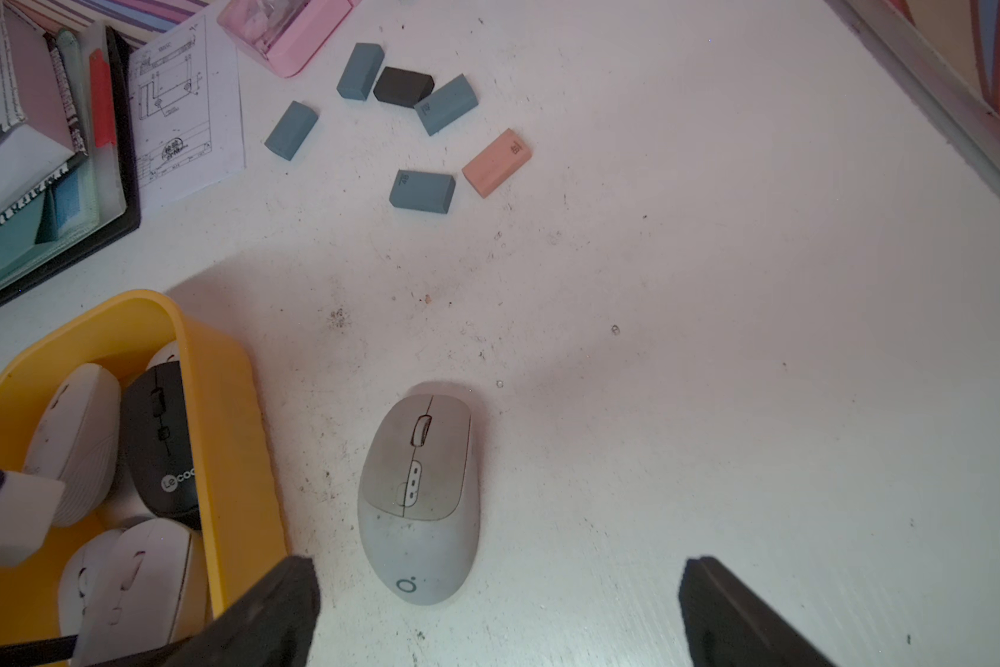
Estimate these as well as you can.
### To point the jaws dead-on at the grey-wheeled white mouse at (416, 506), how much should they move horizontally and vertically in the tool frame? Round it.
left: 5 cm and down: 7 cm

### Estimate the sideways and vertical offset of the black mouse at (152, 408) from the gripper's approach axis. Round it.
left: 22 cm and down: 5 cm

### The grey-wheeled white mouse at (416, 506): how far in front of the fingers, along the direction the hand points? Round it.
9 cm

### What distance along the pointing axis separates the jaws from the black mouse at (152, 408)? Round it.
14 cm

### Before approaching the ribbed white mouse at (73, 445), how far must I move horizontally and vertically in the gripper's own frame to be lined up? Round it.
left: 28 cm and down: 7 cm

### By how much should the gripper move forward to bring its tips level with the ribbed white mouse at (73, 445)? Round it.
13 cm

